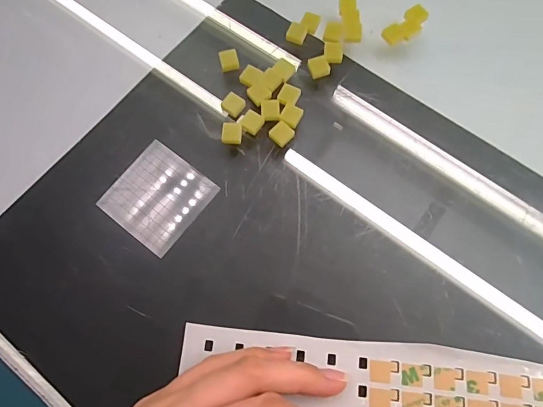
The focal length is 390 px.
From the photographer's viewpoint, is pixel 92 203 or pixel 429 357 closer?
pixel 429 357

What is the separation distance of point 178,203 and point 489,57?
6.649ft

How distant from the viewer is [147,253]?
8.470ft

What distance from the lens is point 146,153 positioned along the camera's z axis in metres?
2.717

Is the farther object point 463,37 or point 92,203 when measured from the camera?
point 92,203

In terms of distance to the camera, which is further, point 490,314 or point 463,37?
point 463,37

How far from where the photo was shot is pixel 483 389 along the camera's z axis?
0.578 feet

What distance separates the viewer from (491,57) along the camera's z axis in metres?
1.075

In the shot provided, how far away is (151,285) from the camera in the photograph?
256.8 cm

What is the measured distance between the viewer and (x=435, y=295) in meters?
0.794

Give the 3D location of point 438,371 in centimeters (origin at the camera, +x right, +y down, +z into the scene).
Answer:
(7.7, 7.7, 17.9)

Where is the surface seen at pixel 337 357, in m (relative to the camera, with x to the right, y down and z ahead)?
(0.031, 0.072, 0.181)

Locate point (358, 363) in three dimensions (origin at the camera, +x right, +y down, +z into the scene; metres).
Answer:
(0.040, 0.075, 0.180)

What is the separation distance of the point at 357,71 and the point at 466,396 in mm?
946

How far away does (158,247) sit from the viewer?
257.3cm

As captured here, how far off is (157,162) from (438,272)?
2283mm

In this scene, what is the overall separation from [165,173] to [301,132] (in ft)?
6.104

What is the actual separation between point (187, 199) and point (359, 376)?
2534 millimetres

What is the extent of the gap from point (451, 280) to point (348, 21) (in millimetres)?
687

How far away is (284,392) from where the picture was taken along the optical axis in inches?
6.23

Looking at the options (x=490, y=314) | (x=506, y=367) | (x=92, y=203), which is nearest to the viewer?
(x=506, y=367)

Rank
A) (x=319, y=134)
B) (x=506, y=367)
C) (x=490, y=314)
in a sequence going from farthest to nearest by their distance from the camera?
(x=319, y=134) > (x=490, y=314) > (x=506, y=367)

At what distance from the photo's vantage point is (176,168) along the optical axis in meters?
2.707
